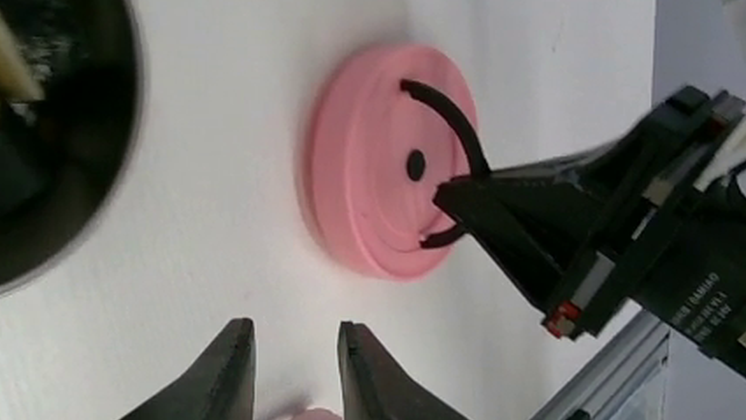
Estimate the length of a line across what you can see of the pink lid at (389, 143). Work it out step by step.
Physical span ≈ 11.5 cm
Opposite edges: (364, 272), (410, 44)
Span in pixels = √((410 - 364)² + (272 - 44)²) = 233 px
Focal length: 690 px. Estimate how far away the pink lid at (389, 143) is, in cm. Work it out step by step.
Depth = focal length · physical span / span in pixels = 690 · 11.5 / 233 = 34.1 cm
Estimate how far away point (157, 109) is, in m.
0.271
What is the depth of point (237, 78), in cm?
29.5
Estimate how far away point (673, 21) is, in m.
0.649
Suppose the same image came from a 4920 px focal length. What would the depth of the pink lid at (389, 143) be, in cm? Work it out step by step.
Depth = focal length · physical span / span in pixels = 4920 · 11.5 / 233 = 242.8 cm
